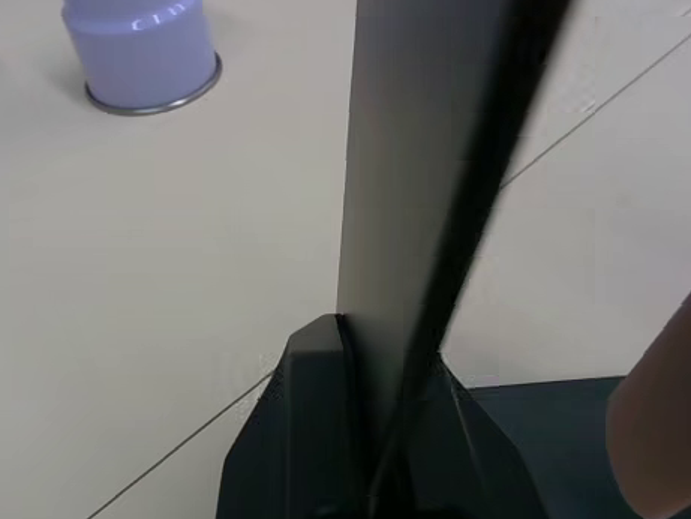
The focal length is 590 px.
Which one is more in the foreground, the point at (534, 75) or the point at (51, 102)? In this photo, of the point at (534, 75) and the point at (51, 102), the one closer to the camera is the point at (534, 75).
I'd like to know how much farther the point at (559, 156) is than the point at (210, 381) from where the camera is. Taking the point at (210, 381) as the reference, the point at (559, 156) is farther away by 6.3 cm.
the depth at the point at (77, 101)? In this image, the depth of the point at (77, 101) is roughly 30.2 cm.
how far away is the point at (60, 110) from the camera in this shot The z-distance from the camera to the point at (60, 110) is 29.8 cm.
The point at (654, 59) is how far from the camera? From where the picture was taken, the point at (654, 59) is about 28.9 cm away.
